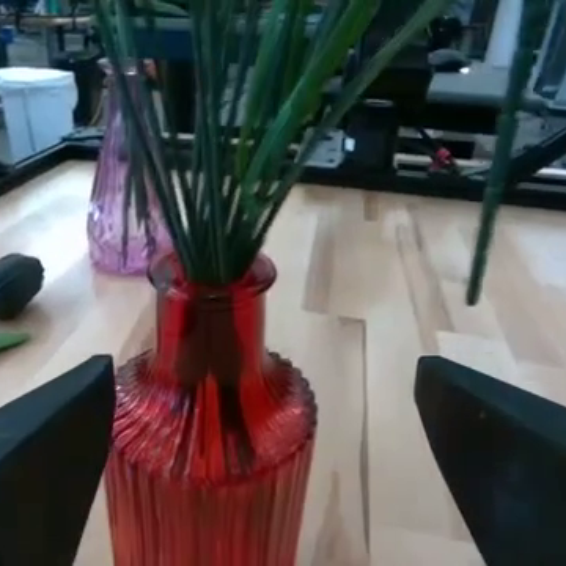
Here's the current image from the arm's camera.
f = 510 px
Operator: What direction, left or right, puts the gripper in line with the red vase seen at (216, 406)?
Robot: left
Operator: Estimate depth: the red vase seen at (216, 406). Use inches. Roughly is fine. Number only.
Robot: 5
